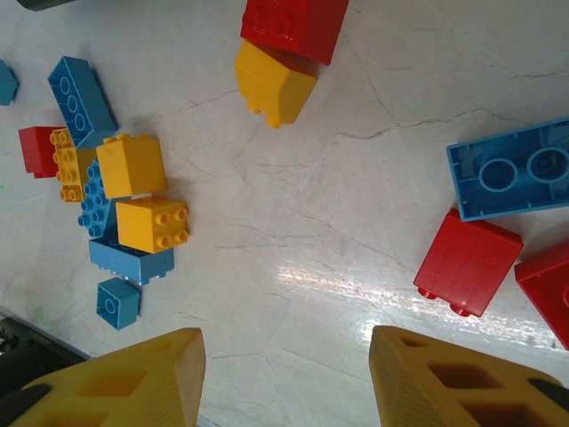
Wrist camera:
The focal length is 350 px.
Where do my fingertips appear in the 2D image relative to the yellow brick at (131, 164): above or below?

below

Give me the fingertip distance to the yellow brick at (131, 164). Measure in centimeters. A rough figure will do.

19

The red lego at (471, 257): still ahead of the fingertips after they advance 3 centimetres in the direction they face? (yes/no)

yes

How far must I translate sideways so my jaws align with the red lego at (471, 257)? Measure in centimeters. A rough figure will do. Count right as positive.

8

